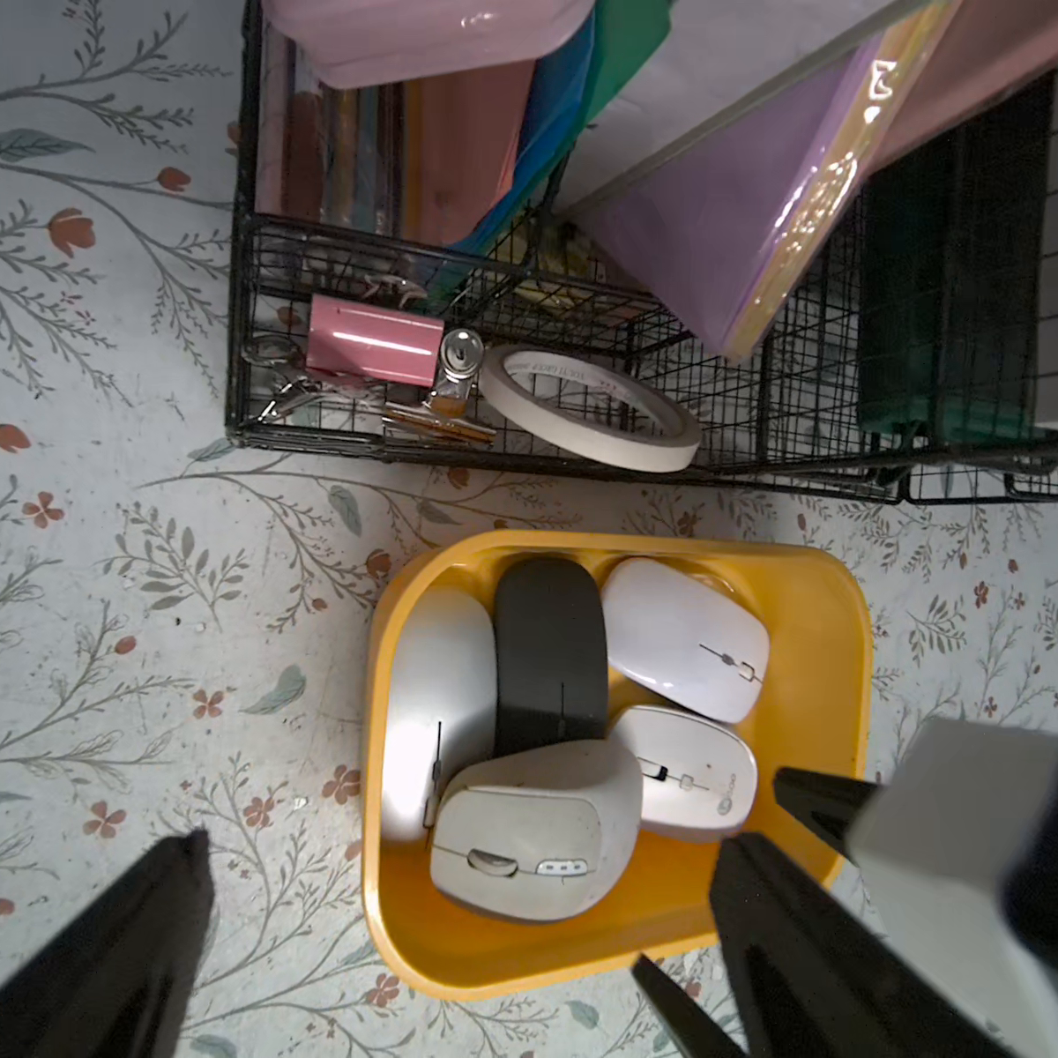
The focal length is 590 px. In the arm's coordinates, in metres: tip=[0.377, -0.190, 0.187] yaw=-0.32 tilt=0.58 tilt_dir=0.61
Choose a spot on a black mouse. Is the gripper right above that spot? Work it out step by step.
Black mouse: at (553, 650)
Going straight down, the gripper lands at: (304, 647)
Offset right in the image: about 0.105 m
Offset up in the image: about -0.003 m
Image right, in the arm's axes = (cos(yaw), sin(yaw)) = (cos(-0.32), sin(-0.32)) = (0.949, -0.315)
Image up, in the arm's axes = (-sin(yaw), cos(yaw)) = (0.315, 0.949)
Move = offset right * image right + offset up * image up = 0.105 * (0.949, -0.315) + (-0.003) * (0.315, 0.949) = (0.099, -0.036) m
Target = tip + move = (0.377, -0.190) + (0.099, -0.036) = (0.476, -0.226) m
Distance to move = sqrt(0.099^2 + (-0.036)^2) = 0.105 m
Lined up (within 0.02 m)? 0.105 >= 0.02, so no
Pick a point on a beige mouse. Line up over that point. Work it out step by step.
Beige mouse: at (533, 824)
Going straight down, the gripper lands at: (304, 647)
Offset right in the image: about 0.080 m
Offset up in the image: about -0.059 m
Image right, in the arm's axes = (cos(yaw), sin(yaw)) = (cos(-0.32), sin(-0.32)) = (0.949, -0.315)
Image up, in the arm's axes = (-sin(yaw), cos(yaw)) = (0.315, 0.949)
Move = offset right * image right + offset up * image up = 0.080 * (0.949, -0.315) + (-0.059) * (0.315, 0.949) = (0.057, -0.081) m
Target = tip + move = (0.377, -0.190) + (0.057, -0.081) = (0.434, -0.271) m
Distance to move = sqrt(0.057^2 + (-0.081)^2) = 0.099 m
Lined up already (within 0.02 m)? 0.099 >= 0.02, so no
